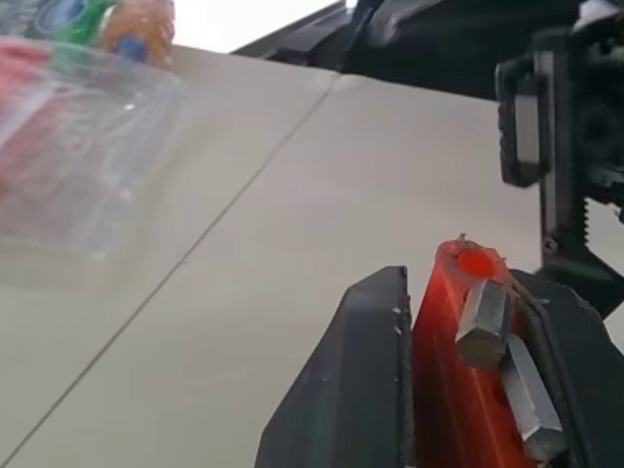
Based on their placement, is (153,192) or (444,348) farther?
(153,192)

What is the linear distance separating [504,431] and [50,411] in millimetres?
292

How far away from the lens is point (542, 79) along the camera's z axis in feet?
0.541

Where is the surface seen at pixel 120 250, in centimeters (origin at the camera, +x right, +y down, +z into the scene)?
(-11.9, 1.0, 42.5)

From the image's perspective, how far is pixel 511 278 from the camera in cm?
8.6

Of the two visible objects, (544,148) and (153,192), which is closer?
(544,148)

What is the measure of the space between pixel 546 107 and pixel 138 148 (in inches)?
14.97

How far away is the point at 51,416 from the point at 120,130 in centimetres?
24.8

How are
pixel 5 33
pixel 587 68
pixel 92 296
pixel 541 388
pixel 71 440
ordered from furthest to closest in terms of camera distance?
pixel 5 33 > pixel 92 296 > pixel 71 440 > pixel 587 68 > pixel 541 388

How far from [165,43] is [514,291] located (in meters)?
0.642

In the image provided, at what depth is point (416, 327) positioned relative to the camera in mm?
90

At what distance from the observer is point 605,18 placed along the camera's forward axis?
0.151 metres

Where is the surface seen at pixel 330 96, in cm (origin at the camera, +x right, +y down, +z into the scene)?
(2.0, -14.1, 66.5)

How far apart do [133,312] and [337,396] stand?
326mm

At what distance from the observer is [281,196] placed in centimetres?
48.8

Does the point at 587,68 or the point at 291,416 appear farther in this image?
the point at 587,68

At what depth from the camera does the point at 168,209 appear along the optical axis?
46.6 centimetres

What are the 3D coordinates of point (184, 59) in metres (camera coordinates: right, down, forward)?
(-0.134, -0.186, 0.712)

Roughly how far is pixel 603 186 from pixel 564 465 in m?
0.126

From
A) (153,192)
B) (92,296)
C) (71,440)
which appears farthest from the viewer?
(153,192)

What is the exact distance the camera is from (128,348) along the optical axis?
1.155ft

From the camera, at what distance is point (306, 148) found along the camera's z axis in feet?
1.827

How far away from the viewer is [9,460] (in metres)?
0.293
